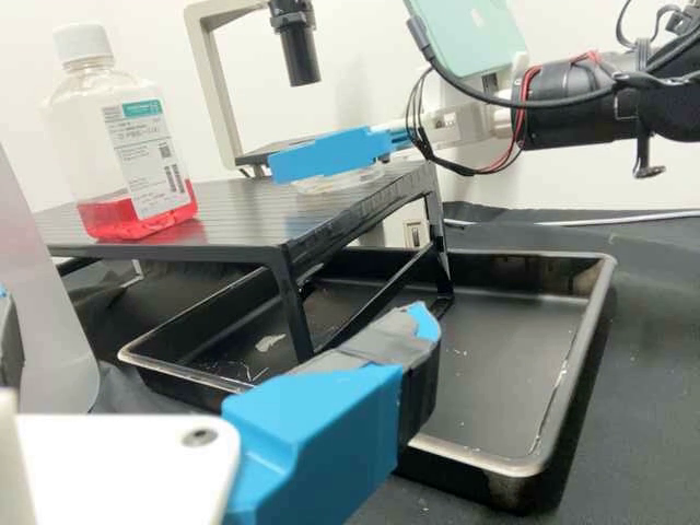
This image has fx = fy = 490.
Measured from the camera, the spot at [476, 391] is 38 centimetres away.
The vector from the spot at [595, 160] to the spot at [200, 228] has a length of 61 centimetres.
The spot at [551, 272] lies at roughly 48 centimetres from the camera.
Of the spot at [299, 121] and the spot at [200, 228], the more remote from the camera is the spot at [299, 121].
